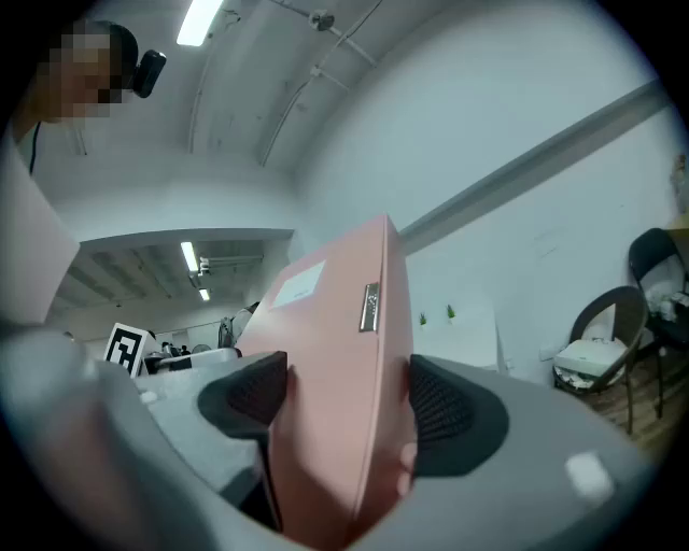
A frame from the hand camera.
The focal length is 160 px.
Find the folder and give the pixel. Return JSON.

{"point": [334, 313]}

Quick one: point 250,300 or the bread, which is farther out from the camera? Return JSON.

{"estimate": null}

